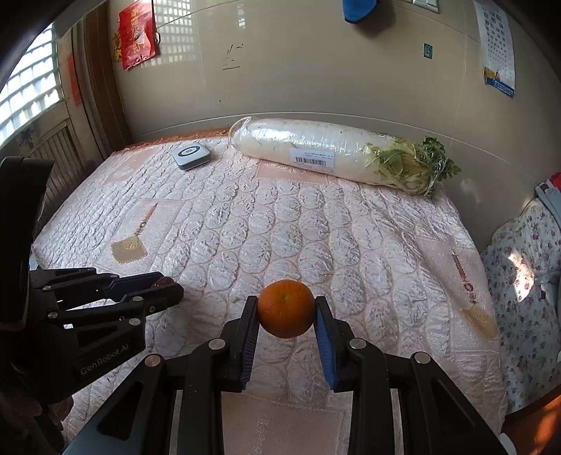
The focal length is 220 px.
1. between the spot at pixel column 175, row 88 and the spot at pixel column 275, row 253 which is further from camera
The spot at pixel column 175, row 88, by depth.
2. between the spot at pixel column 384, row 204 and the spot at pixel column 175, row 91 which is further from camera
The spot at pixel column 175, row 91, by depth.
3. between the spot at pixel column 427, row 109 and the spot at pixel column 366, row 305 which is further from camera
The spot at pixel column 427, row 109, by depth.
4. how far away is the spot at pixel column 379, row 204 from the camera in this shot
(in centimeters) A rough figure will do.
Around 24 centimetres.
